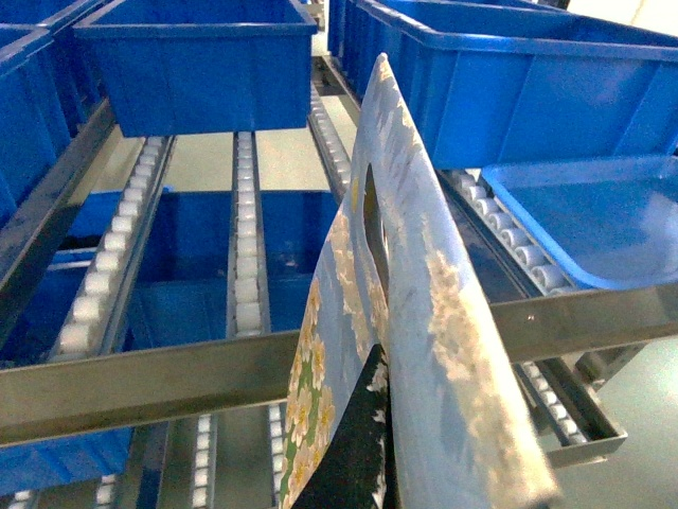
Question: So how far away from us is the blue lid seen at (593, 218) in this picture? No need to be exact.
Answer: Estimated at 0.53 meters.

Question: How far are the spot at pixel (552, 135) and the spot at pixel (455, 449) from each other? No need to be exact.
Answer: Roughly 0.63 meters.

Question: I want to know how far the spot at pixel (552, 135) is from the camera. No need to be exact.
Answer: It's 0.59 meters away.

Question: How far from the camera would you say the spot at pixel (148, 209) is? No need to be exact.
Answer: It's 0.59 meters away.

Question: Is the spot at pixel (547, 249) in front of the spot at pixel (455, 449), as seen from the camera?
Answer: no

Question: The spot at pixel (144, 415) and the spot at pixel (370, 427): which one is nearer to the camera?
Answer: It's the spot at pixel (370, 427).

